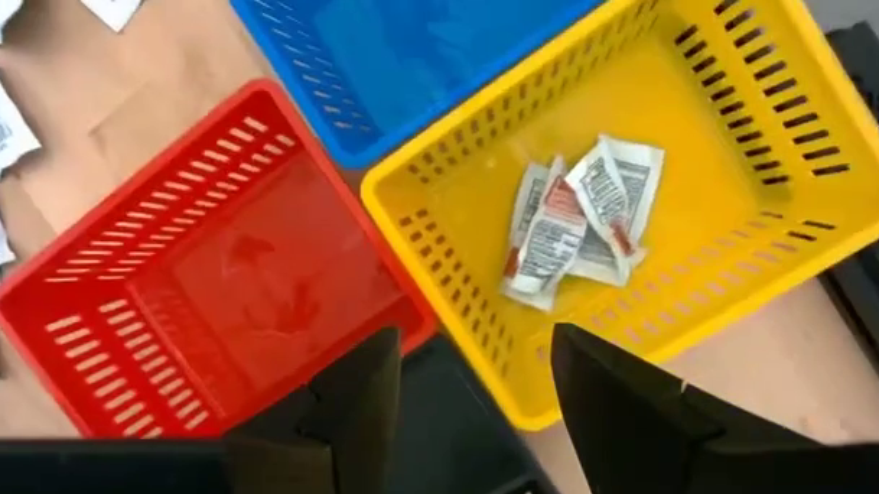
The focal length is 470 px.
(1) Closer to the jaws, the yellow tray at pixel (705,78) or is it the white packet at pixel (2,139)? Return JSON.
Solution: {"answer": "yellow tray"}
